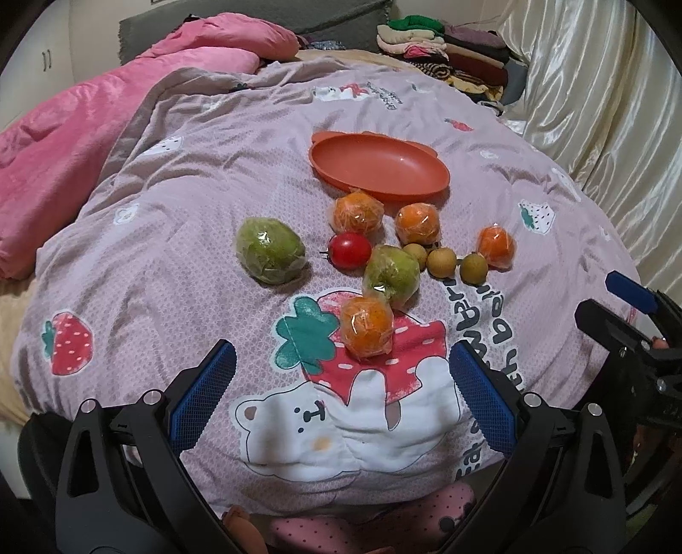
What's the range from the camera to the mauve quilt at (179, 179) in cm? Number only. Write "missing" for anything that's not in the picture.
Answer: 25.0
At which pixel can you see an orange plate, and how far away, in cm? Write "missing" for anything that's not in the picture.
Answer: (380, 168), 28.9 cm
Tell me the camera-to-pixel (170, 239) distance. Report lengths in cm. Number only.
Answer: 19.0
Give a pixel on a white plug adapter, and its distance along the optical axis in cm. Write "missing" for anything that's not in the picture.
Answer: missing
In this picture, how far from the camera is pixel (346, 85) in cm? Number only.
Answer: 51.1
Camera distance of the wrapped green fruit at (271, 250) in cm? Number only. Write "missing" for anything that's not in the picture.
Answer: 16.8
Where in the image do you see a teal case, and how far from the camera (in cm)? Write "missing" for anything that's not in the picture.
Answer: missing
